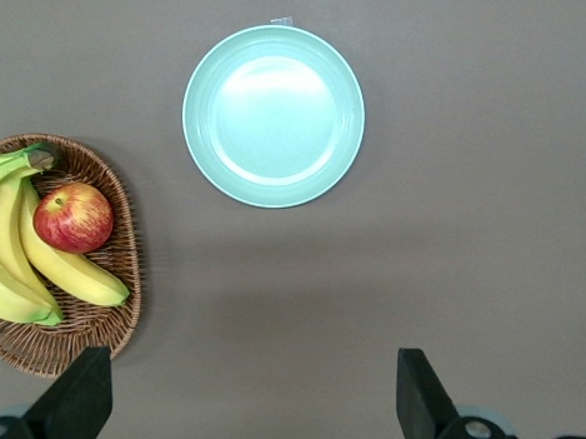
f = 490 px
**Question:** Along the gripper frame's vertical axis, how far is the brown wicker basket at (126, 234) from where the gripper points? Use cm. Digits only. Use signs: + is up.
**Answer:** -3.7

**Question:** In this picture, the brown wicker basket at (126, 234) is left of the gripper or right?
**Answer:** left

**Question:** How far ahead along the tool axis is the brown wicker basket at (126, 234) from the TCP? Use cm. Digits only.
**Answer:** 37.8

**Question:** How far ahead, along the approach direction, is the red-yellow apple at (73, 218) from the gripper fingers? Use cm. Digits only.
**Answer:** 33.2

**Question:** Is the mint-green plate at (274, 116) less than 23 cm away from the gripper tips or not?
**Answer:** No

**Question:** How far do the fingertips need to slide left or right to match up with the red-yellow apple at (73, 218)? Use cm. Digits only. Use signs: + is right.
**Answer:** -21.0

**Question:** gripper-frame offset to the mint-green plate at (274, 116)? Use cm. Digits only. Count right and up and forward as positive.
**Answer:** [-0.4, 9.4, 39.0]

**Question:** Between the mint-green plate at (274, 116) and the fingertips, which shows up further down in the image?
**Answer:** The fingertips

